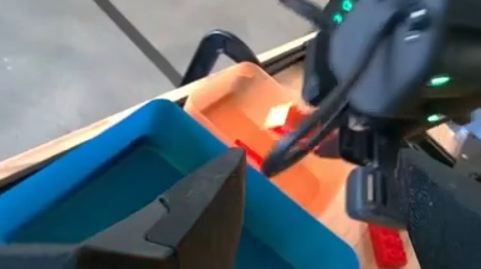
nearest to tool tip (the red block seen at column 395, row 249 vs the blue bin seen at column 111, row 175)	the blue bin
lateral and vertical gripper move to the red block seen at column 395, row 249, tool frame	right: 0.113 m / down: 0.279 m
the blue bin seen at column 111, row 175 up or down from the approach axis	down
